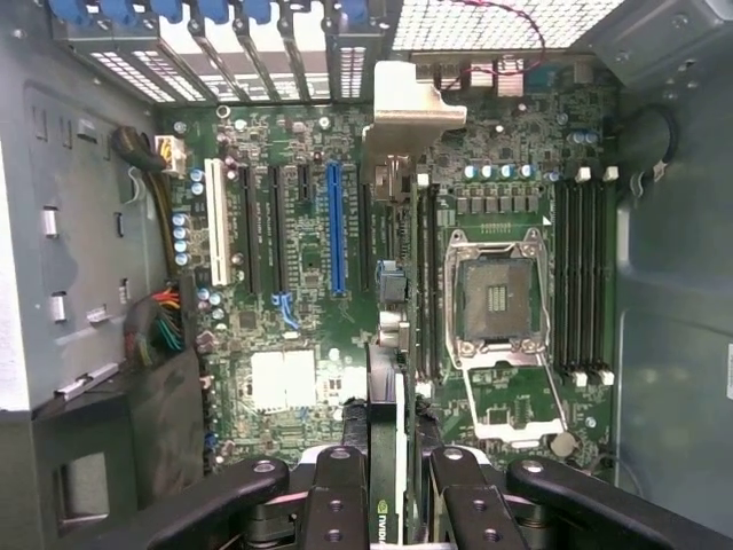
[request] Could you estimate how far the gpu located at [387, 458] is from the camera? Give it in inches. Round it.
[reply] approx. 5 in
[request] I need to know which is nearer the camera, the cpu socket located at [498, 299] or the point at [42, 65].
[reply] the point at [42, 65]
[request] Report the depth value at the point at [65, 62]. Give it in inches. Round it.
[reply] approx. 8 in
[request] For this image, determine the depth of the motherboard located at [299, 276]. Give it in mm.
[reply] approx. 325 mm
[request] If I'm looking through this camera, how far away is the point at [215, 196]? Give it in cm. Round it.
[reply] approx. 31 cm
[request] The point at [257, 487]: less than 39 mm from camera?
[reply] no
